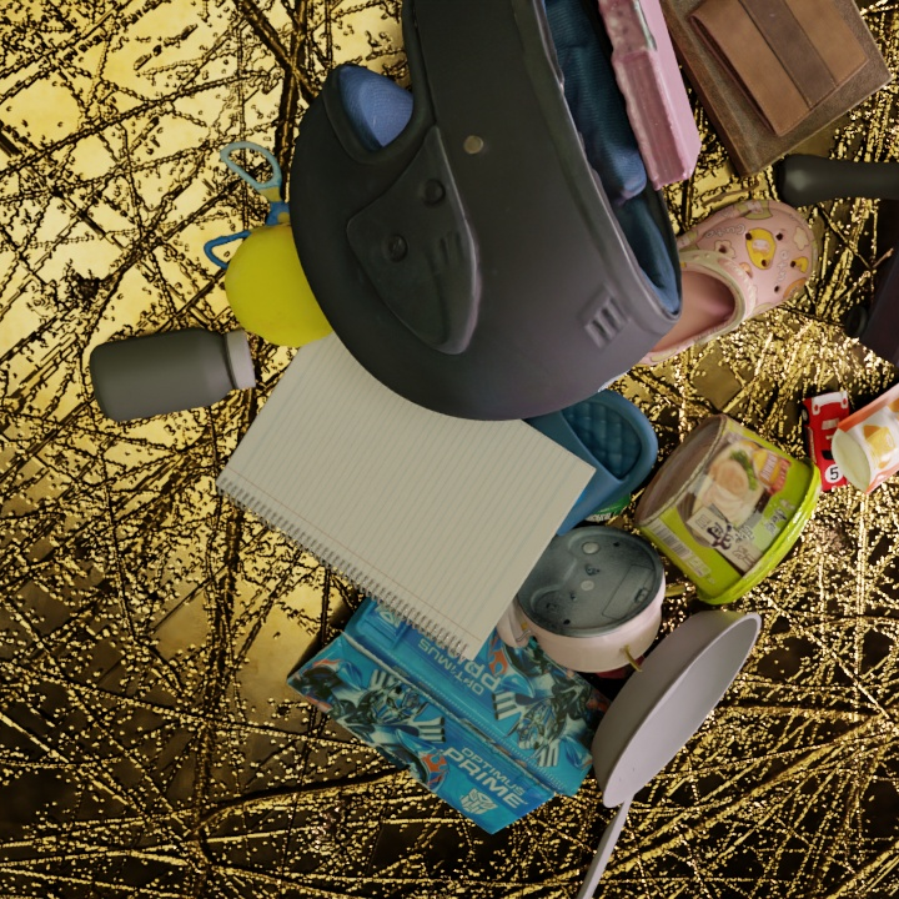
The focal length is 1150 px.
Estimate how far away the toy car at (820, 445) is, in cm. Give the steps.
Edge pixels: (825, 393), (835, 488)
Real span parallel to the image plane ≈ 8.4 cm
Span in pixels = sqrt((835 - 825)^2 + (488 - 393)^2) = 96 px
Depth = focal length * real span / span in pixels = 1150 * 8.4 / 96 = 100.6 cm
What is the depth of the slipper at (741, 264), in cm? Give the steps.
Edge pixels: (642, 359), (815, 265)
Real span parallel to the image plane ≈ 15.9 cm
Span in pixels = sqrt((815 - 642)^2 + (359 - 265)^2) = 197 px
Depth = focal length * real span / span in pixels = 1150 * 15.9 / 197 = 92.8 cm
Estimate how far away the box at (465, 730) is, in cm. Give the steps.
Edge pixels: (348, 620), (578, 788)
Real span parallel to the image plane ≈ 23.7 cm
Span in pixels = sqrt((578 - 348)^2 + (788 - 620)^2) = 285 px
Depth = focal length * real span / span in pixels = 1150 * 23.7 / 285 = 95.6 cm
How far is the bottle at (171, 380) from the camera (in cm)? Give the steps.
Edge pixels: (92, 386), (251, 358)
Real span parallel to the image plane ≈ 11.9 cm
Span in pixels = sqrt((251 - 92)^2 + (386 - 358)^2) = 161 px
Depth = focal length * real span / span in pixels = 1150 * 11.9 / 161 = 85.0 cm
